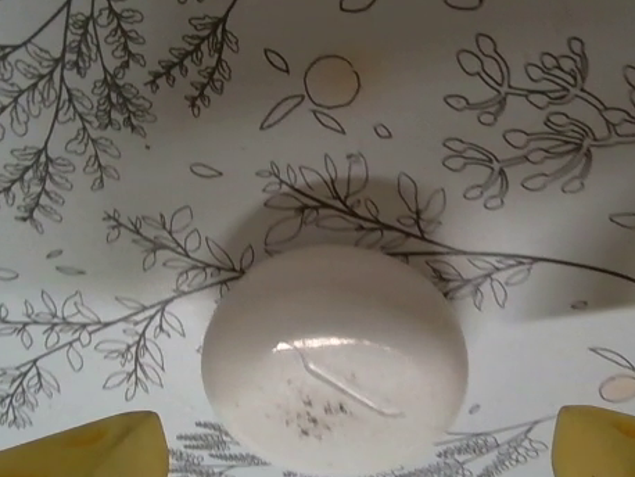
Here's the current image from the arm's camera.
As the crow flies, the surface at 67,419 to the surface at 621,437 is 0.12m.
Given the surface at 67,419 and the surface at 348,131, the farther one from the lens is the surface at 67,419.
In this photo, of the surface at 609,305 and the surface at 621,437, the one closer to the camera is the surface at 621,437.
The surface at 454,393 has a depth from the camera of 0.10m.
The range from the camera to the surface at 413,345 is 0.09m.
